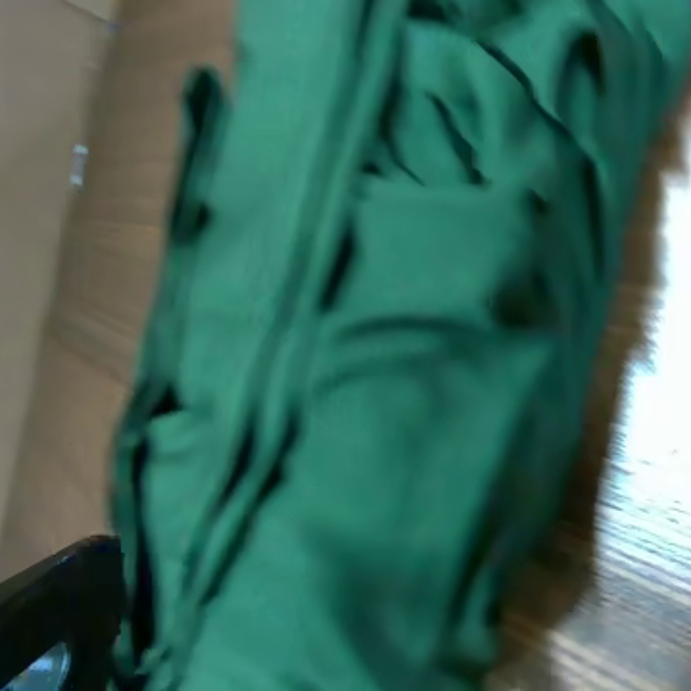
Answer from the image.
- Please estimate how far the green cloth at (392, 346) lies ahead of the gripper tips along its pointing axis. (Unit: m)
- ~0.031 meters
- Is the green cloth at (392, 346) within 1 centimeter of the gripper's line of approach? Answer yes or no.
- No
